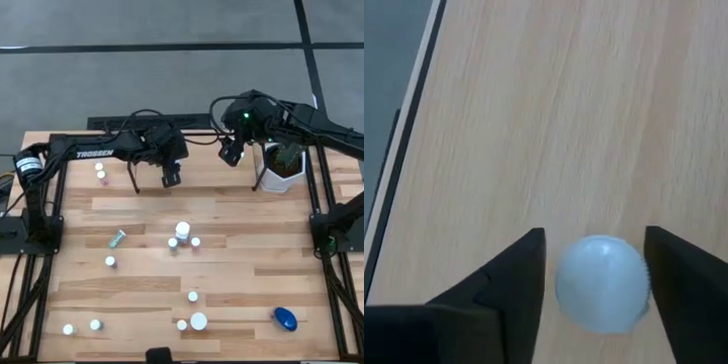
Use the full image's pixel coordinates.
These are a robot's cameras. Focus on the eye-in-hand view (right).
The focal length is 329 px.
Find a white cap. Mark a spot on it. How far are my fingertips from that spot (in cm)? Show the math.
Where the fingertips would meet: pixel (594, 242), depth ≈ 11.0 cm
White cap: pixel (603, 285), depth ≈ 8.9 cm
Forward = object depth - fingertip depth = 8.9 - 11.0 = -2.1 cm
Right of the fingertips ≈ 0.1 cm
Down from the fingertips ≈ 0.8 cm
Total distance = √(forward² + right² + down²) = √((-2.1)² + 0.1² + 0.8²) = 2.2 cm
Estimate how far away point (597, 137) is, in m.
0.16
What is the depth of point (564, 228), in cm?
16.0
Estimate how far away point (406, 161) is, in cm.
18.8
